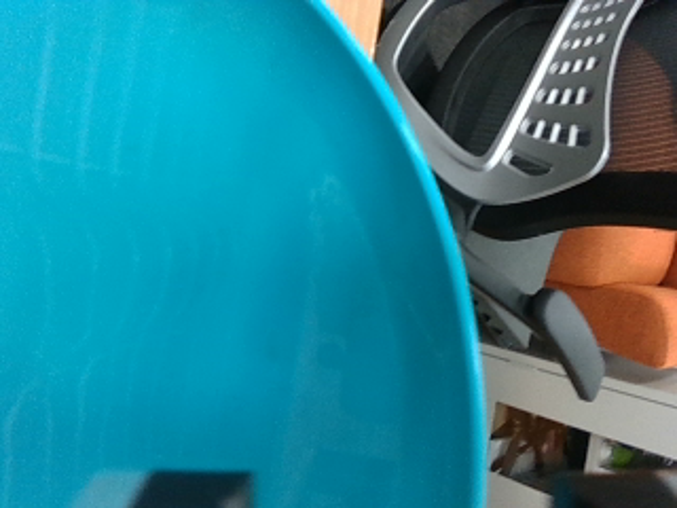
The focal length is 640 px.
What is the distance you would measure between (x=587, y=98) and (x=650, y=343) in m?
0.971

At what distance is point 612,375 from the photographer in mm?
1692

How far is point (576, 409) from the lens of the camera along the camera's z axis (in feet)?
5.622

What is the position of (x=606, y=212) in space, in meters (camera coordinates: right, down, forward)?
(0.277, -0.043, 0.704)

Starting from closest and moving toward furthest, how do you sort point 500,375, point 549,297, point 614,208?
1. point 614,208
2. point 549,297
3. point 500,375

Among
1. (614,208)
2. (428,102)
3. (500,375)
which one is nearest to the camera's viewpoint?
(614,208)

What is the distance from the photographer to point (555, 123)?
0.762 m

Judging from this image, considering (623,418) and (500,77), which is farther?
(623,418)

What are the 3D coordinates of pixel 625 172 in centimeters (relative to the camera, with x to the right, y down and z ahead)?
(29.0, -8.4, 68.6)

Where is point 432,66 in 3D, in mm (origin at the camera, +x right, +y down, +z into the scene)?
(138, -308, 1075)

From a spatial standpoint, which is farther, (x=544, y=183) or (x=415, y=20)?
(x=415, y=20)

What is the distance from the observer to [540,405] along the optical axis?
1779 millimetres

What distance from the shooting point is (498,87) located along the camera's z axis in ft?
3.276

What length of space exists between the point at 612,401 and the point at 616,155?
44.63 inches

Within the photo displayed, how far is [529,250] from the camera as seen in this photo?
1132 mm

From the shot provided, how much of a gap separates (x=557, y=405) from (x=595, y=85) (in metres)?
1.207

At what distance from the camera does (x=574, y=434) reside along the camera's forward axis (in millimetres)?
2012

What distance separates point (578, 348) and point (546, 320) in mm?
97

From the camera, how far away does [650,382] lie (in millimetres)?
1671

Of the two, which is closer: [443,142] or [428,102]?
[443,142]

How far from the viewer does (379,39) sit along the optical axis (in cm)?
97.5

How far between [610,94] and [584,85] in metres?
0.037

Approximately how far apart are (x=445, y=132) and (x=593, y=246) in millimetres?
824
